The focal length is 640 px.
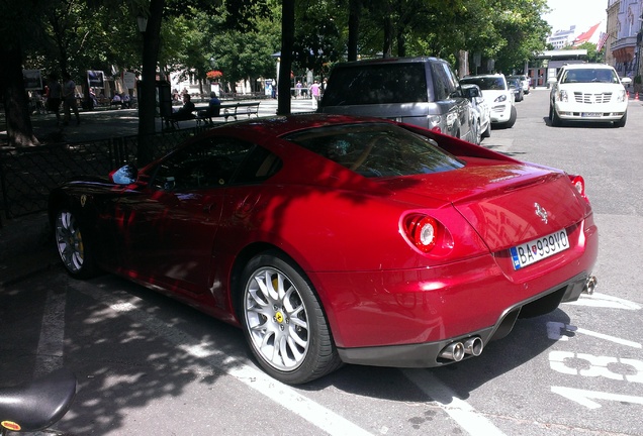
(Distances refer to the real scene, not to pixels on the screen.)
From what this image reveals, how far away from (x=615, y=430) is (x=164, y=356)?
9.01 feet

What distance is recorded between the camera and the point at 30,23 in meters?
9.79

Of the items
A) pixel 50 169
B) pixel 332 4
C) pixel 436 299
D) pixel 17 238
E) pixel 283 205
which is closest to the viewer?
pixel 436 299

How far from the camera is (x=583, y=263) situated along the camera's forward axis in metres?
3.87

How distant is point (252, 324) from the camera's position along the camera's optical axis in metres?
3.96

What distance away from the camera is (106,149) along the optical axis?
979 centimetres

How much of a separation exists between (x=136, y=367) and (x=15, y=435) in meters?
1.31

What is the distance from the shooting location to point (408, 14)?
21516mm

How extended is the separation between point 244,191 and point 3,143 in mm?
15336

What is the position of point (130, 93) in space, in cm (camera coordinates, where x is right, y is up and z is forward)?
(-1724, 1129, 5772)

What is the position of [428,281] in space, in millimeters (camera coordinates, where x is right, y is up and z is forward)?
(521, -309, 3119)

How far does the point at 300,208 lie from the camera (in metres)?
3.57

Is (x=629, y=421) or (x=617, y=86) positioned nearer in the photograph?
(x=629, y=421)

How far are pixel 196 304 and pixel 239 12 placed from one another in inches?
488

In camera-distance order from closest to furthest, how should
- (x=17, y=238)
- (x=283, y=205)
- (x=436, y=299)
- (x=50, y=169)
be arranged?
1. (x=436, y=299)
2. (x=283, y=205)
3. (x=17, y=238)
4. (x=50, y=169)

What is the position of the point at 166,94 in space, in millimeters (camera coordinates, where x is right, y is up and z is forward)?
(-4921, 3927, 20234)

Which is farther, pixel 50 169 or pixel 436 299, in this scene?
pixel 50 169

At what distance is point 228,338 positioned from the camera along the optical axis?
454 centimetres

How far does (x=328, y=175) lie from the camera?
12.2 feet

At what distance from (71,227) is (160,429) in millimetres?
3119

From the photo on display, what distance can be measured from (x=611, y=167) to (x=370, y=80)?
199 inches

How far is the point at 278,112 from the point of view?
13211 millimetres

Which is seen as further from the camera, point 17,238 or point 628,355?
point 17,238
